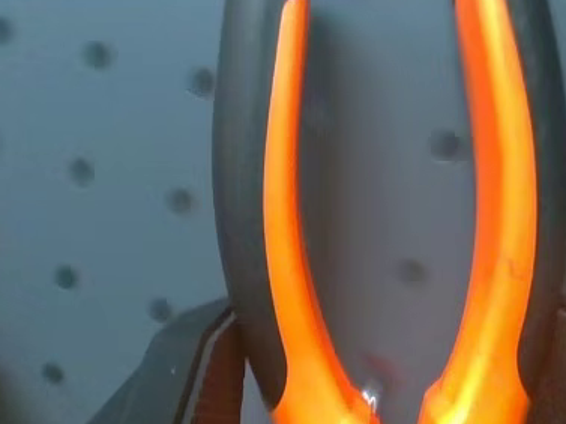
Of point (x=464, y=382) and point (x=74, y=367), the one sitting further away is point (x=74, y=367).
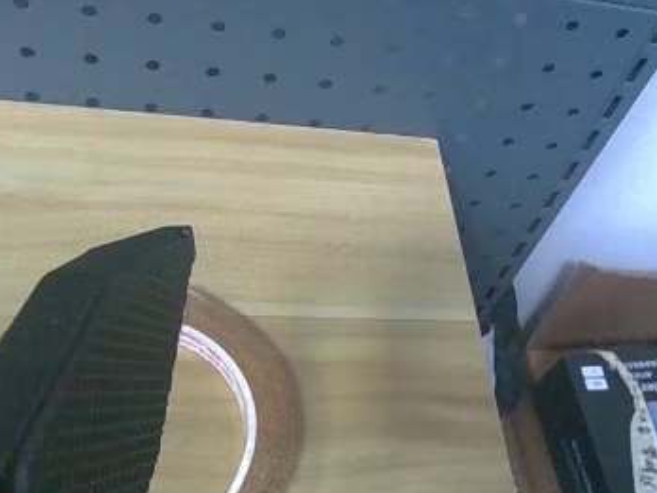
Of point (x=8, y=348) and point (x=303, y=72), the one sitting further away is point (x=303, y=72).
